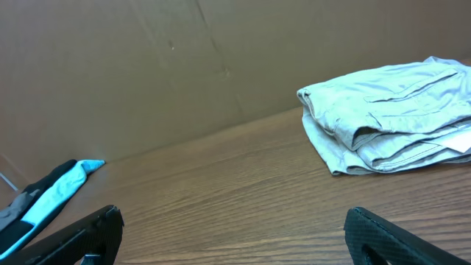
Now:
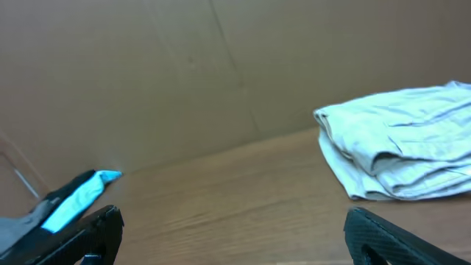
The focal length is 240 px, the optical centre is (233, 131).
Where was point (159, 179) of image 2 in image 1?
[143, 166]
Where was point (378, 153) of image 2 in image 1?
[359, 128]
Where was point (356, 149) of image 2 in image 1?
[338, 125]
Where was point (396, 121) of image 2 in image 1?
[376, 97]
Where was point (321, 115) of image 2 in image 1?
[303, 94]
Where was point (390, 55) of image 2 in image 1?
[371, 32]
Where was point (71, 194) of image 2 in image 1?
[52, 185]
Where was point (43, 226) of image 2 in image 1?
[23, 219]
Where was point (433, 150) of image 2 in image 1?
[411, 123]
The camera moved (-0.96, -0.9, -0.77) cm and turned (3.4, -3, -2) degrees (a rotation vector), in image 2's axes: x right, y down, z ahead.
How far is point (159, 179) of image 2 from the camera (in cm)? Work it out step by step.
Match in image 1: (143, 166)
Lens distortion: small
Without the rotation = (143, 166) rotated by (-3.4, 3, 2) degrees = (155, 177)
Shift in x = 155 − 159 = -4 px, too small to triangulate
Estimated depth ≈ 66.4 cm
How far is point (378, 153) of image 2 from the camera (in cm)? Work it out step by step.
Match in image 1: (359, 128)
Lens distortion: small
Without the rotation = (359, 128) rotated by (-3.4, 3, 2) degrees = (375, 147)
Shift in y = 147 − 153 = -6 px, too small to triangulate
Estimated depth ≈ 33.4 cm
